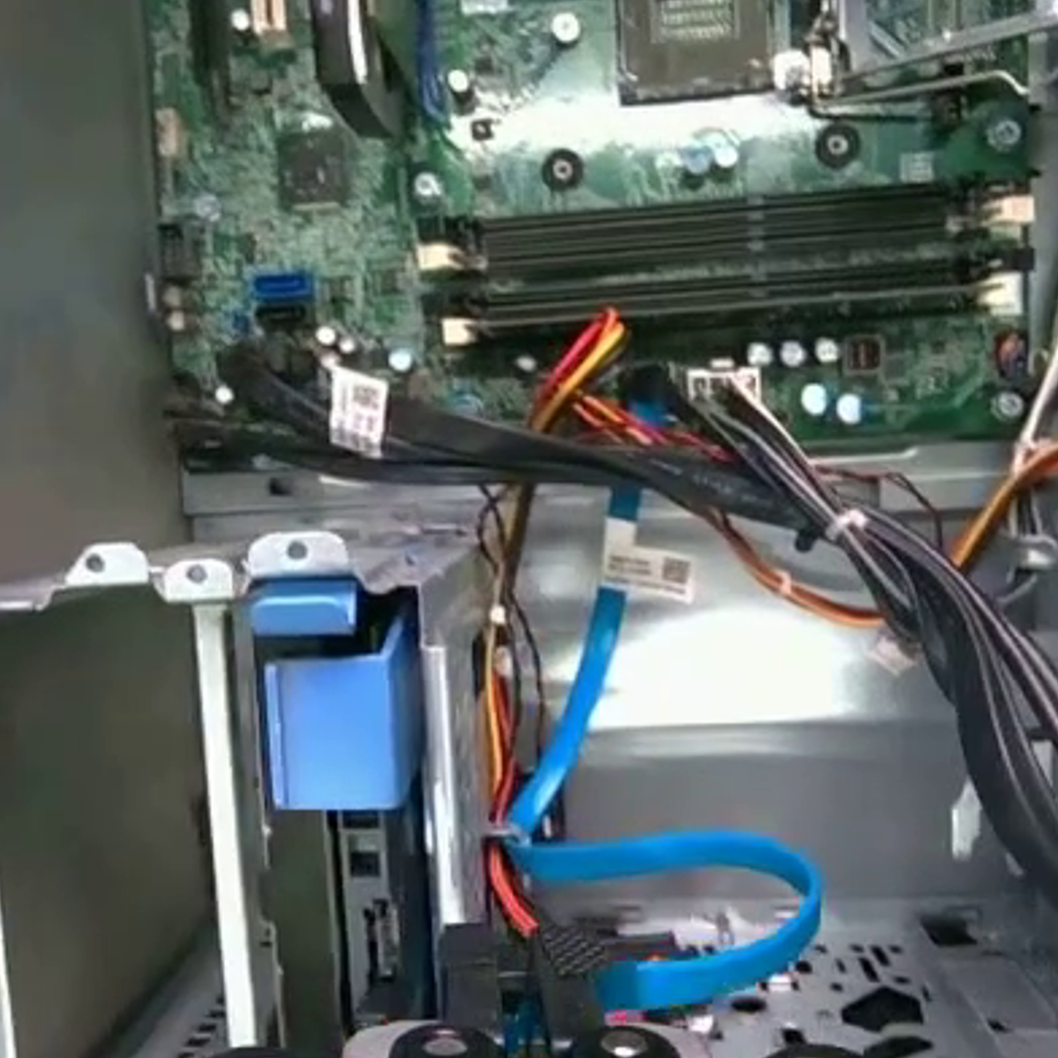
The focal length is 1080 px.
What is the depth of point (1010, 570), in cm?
27.4
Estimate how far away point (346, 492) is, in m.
0.331
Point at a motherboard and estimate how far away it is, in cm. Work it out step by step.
Pixel: (462, 130)
Opposite edges: (160, 176), (1029, 176)
Size in pixels = 1029 - 160 = 869 px
True size: about 24.3 cm
Distance = focal length * true size / size in pixels = 1080 * 24.3 / 869 = 30.2 cm
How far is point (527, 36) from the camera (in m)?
0.301
